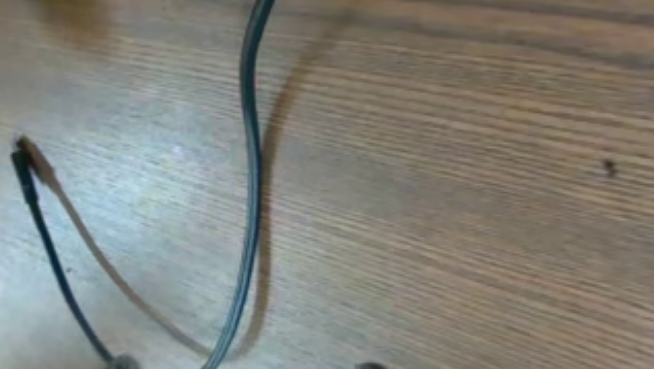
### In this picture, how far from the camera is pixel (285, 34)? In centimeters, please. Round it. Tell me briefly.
The camera is 21 cm from pixel (285, 34).

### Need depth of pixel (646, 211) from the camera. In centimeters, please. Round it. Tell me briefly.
Pixel (646, 211) sits about 17 cm away.

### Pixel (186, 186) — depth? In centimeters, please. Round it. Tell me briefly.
It's 26 cm away.

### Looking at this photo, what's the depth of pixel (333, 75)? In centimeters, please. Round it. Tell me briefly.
Pixel (333, 75) sits about 21 cm away.

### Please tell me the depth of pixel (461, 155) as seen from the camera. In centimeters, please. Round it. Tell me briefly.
The depth is 19 cm.

